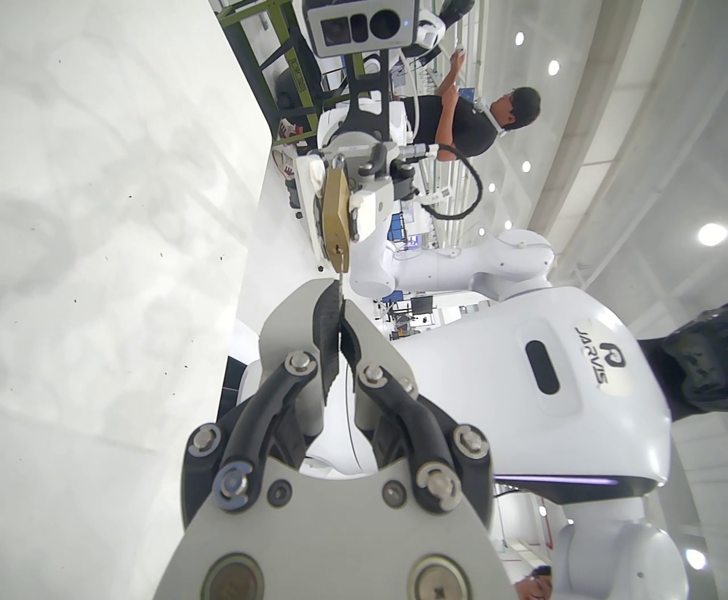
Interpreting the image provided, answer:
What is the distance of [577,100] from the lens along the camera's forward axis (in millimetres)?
3299

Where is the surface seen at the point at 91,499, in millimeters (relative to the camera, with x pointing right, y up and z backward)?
(-188, -147, -183)

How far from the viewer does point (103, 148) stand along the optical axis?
0.747ft

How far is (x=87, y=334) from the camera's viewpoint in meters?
0.20

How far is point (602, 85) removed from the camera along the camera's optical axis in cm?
288.6

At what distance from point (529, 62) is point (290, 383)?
5934 millimetres

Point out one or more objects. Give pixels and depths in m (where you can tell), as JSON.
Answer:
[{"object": "lock", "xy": [335, 211], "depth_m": 0.123}, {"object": "key", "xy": [341, 283]}]

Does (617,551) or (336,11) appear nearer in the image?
(336,11)

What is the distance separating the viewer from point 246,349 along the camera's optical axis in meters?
0.81

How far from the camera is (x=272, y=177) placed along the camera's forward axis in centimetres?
211.5

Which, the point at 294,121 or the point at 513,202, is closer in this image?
the point at 294,121

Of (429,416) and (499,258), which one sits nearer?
(429,416)

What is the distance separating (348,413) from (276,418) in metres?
0.35

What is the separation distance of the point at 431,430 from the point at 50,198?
0.950 feet

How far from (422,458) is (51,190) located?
0.29 m

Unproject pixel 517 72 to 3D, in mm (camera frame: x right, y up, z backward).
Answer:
(2761, 3684, -4044)

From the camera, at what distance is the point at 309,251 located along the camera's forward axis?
2.74 m

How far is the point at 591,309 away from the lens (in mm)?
354
